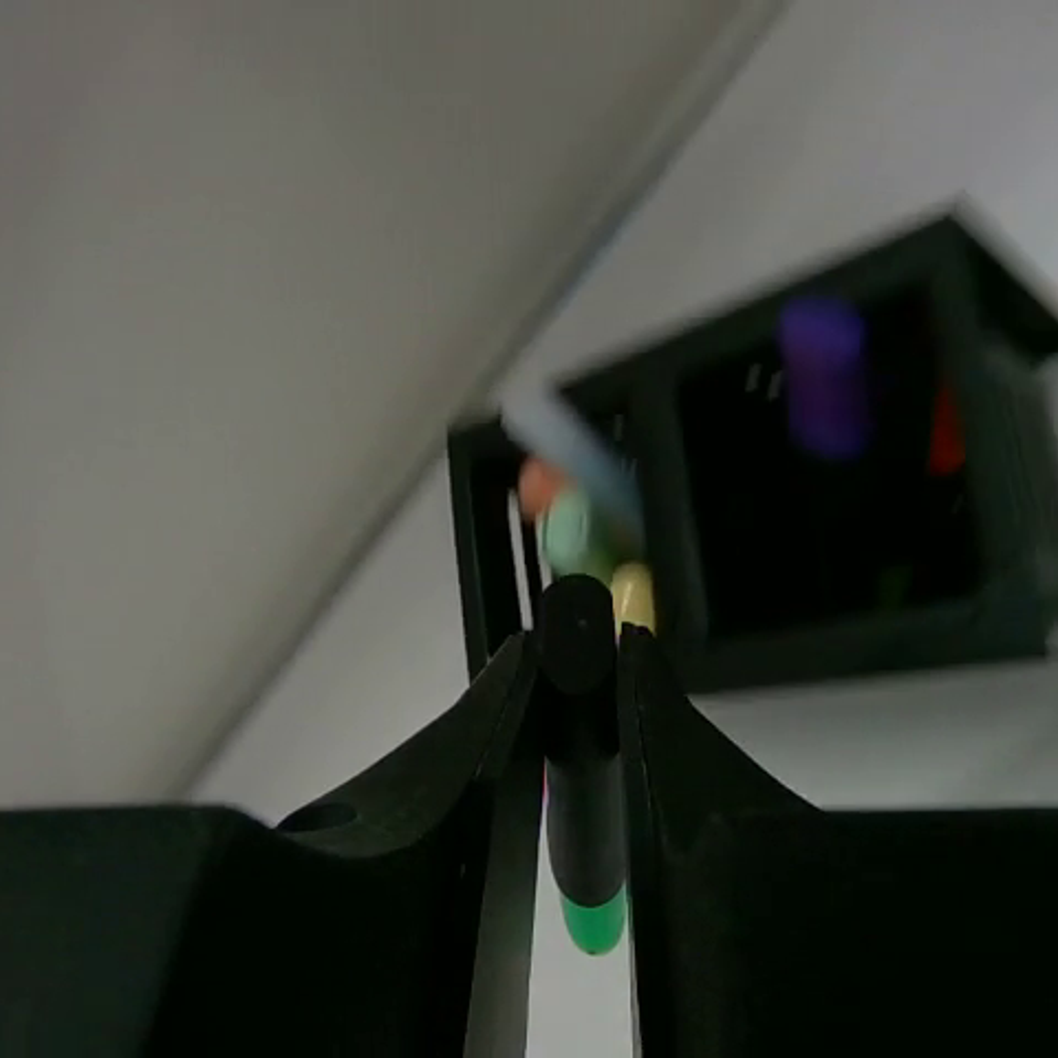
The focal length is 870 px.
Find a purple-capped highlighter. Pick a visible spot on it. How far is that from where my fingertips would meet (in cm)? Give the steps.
Where the fingertips would meet: pixel (586, 648), depth ≈ 14.9 cm
Purple-capped highlighter: pixel (821, 329), depth ≈ 21.6 cm
Forward = object depth - fingertip depth = 21.6 - 14.9 = 6.7 cm
Right of the fingertips ≈ 5.6 cm
Down from the fingertips ≈ -7.0 cm
Total distance = √(forward² + right² + down²) = √(6.7² + 5.6² + (-7.0)²) = 11.2 cm
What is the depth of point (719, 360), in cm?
23.9
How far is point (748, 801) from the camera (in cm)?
7.8
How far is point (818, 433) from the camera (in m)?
0.225
